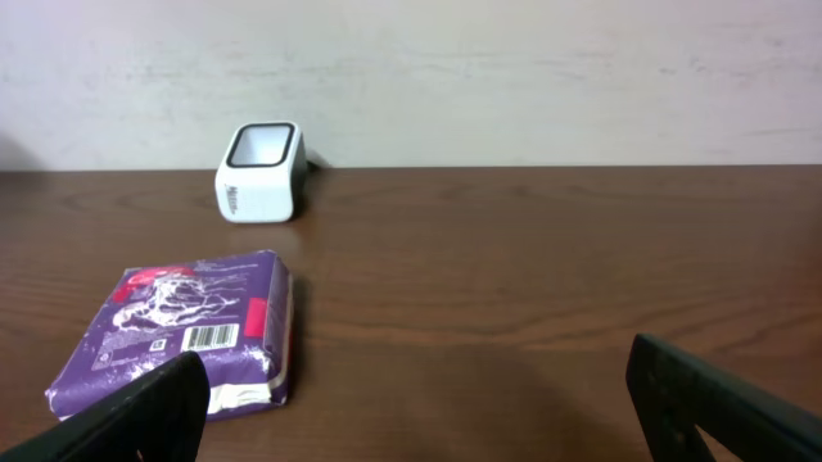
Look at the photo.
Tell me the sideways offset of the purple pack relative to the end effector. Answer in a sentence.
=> For the fingers to line up with the purple pack, the hand should shift 14 centimeters to the left.
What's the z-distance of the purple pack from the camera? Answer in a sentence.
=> The z-distance from the camera to the purple pack is 28 centimeters.
